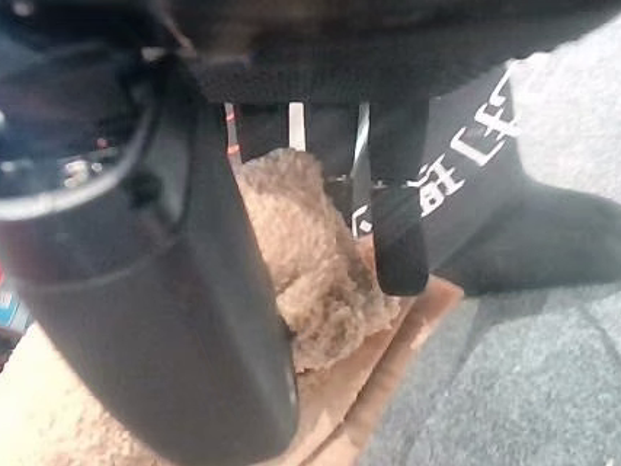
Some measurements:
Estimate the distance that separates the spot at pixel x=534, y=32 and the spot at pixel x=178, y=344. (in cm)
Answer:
approx 7 centimetres
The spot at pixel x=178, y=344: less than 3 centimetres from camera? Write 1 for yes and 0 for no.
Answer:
0
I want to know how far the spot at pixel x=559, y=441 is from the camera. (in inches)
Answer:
It's 16 inches away.
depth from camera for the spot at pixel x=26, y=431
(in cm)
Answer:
About 12 centimetres.
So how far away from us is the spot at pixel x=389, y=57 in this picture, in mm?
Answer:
64 millimetres, roughly.
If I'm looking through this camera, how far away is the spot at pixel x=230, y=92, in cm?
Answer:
It's about 7 centimetres away.
